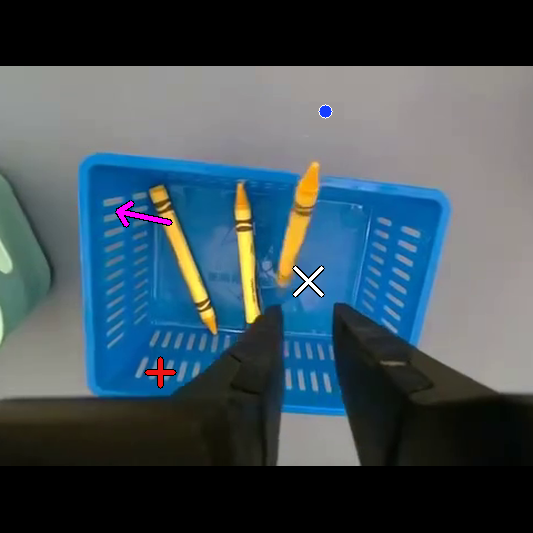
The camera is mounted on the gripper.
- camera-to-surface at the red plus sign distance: 187 mm
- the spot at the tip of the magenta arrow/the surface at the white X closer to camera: the spot at the tip of the magenta arrow
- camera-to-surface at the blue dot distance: 188 mm
